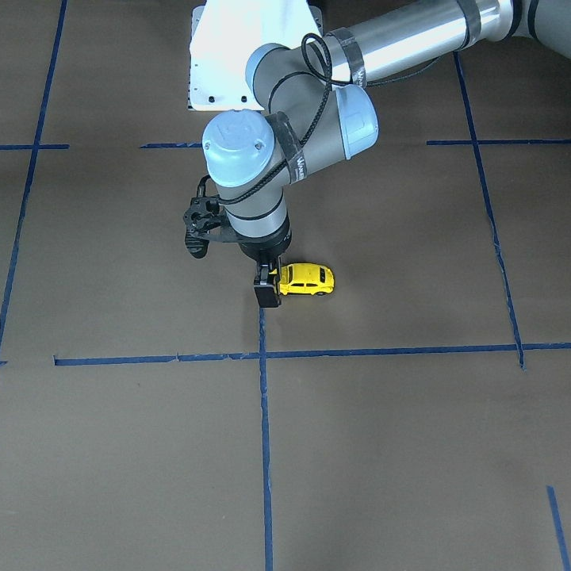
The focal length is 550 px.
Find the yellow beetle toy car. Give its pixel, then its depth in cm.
(296, 278), 85.2 cm
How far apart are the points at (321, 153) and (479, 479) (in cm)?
50.8
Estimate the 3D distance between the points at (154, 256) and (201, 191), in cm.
19.9
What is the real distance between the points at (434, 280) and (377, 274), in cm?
9.7
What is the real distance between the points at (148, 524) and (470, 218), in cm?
70.0
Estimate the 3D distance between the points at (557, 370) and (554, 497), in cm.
18.9
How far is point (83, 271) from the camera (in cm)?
88.0
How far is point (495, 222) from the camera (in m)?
0.95
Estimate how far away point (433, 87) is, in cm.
106.7
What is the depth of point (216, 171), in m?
0.59
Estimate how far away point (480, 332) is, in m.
0.87
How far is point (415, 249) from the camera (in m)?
0.92
